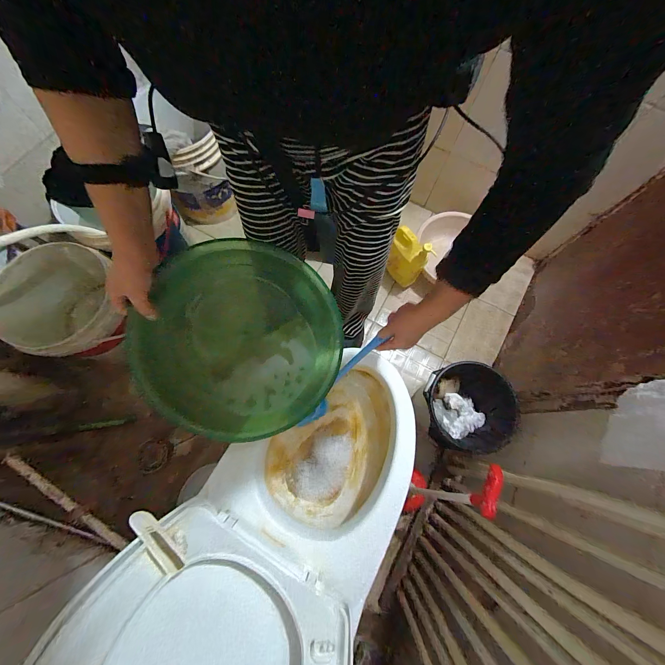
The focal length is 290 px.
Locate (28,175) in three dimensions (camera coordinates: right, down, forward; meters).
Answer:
(-0.996, -0.514, 0.934)

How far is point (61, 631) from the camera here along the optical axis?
0.891ft

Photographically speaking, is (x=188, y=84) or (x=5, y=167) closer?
(x=188, y=84)

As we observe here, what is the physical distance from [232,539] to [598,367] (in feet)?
2.750

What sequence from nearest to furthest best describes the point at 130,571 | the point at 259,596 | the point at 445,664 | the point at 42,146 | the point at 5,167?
the point at 130,571 < the point at 259,596 < the point at 445,664 < the point at 5,167 < the point at 42,146

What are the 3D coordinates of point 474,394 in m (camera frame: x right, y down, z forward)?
(0.462, 0.203, 0.929)

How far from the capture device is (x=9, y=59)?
32.51 inches

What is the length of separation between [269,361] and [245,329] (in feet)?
0.314

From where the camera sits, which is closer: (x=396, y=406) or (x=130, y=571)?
(x=130, y=571)

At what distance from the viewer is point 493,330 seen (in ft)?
3.743

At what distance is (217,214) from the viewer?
1159 millimetres

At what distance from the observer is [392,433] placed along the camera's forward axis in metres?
0.656

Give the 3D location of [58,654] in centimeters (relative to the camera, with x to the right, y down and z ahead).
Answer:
(-24.6, 29.0, 25.7)

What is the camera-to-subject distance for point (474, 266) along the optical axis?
37.3 centimetres

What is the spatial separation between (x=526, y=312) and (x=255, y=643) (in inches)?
47.23

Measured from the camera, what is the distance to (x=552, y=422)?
2.283 feet

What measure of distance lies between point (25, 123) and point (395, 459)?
148.0cm

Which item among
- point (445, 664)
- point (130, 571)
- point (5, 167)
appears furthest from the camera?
point (5, 167)

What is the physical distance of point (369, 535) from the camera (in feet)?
1.850

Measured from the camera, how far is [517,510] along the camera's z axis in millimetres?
663

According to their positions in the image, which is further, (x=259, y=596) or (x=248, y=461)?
(x=248, y=461)

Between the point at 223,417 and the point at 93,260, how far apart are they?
2.577 ft

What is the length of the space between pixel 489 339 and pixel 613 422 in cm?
61.3
